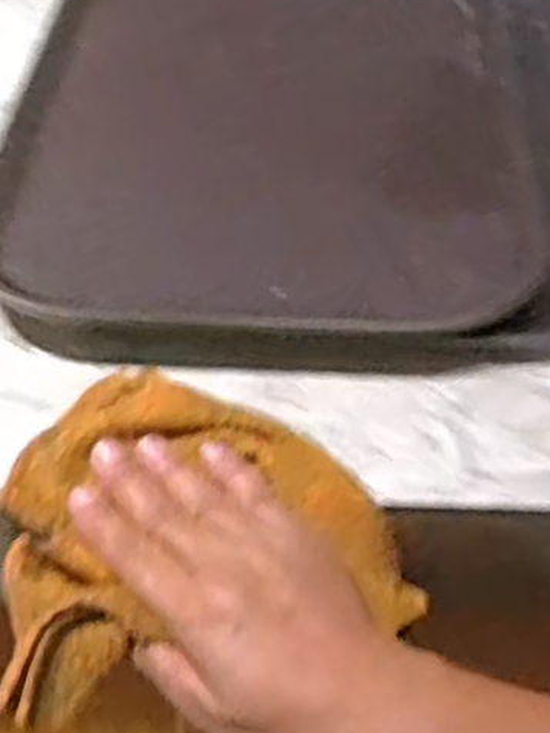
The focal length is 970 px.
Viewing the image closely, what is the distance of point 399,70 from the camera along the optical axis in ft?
2.140

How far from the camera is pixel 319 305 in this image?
20.05 inches

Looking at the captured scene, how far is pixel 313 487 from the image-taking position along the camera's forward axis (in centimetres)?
43.8

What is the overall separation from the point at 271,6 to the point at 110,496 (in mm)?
411

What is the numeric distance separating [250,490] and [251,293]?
0.126 meters

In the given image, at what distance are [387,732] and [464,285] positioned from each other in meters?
0.241

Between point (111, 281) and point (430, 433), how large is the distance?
0.183 m

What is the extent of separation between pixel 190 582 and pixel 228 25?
0.423m

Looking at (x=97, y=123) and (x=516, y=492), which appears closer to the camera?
(x=516, y=492)

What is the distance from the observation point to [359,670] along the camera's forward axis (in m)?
0.377

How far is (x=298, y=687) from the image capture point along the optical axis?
0.372 metres

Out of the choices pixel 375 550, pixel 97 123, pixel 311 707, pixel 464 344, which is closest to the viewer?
pixel 311 707

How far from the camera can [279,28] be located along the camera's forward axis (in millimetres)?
678

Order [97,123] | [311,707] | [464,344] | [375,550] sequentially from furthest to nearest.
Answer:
[97,123] → [464,344] → [375,550] → [311,707]

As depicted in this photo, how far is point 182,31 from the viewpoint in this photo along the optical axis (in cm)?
66.0

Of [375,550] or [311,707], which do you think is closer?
[311,707]

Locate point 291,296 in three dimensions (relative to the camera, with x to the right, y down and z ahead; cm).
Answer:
(0.9, -3.7, 51.5)

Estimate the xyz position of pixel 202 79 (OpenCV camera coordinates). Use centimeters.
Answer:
(-4.5, -18.1, 62.8)

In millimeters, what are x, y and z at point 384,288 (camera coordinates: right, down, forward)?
(58, -41, 514)

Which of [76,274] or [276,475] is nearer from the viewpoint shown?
[276,475]

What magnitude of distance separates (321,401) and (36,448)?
0.138 m

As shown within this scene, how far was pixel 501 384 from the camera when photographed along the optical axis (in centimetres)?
48.9

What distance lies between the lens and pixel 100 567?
415 millimetres
